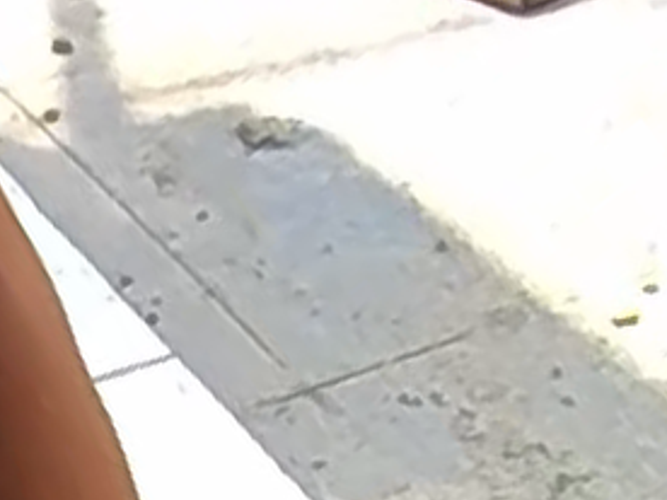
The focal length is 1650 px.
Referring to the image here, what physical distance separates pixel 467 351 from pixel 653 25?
52.0cm

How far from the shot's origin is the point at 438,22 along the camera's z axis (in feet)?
4.141

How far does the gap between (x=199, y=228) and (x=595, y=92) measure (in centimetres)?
34.4

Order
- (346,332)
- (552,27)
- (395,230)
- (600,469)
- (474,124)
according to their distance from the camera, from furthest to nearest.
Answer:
(552,27)
(474,124)
(395,230)
(346,332)
(600,469)

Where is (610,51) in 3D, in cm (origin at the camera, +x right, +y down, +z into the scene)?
(20.7, -14.9, 127.2)

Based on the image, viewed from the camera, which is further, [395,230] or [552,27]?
[552,27]

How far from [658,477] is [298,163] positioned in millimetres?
356

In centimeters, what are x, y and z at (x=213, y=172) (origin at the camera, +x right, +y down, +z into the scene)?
(-7.5, -4.9, 103.7)

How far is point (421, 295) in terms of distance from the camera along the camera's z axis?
3.041 ft

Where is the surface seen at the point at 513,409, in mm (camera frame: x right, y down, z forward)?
(90, 80, 834)

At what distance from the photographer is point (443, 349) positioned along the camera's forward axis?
877 mm

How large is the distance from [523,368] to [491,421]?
54 mm

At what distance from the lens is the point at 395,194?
1014 millimetres

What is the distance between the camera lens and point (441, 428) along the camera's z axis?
818 millimetres

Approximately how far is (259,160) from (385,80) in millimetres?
161

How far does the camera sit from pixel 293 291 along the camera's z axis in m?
0.922

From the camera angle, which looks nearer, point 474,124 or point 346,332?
point 346,332

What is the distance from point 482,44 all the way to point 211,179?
0.961ft

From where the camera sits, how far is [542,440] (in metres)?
0.808

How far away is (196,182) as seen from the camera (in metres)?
1.023

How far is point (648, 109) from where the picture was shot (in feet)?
3.759

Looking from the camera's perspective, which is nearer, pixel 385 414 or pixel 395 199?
pixel 385 414

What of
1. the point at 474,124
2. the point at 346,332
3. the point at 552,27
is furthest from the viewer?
the point at 552,27
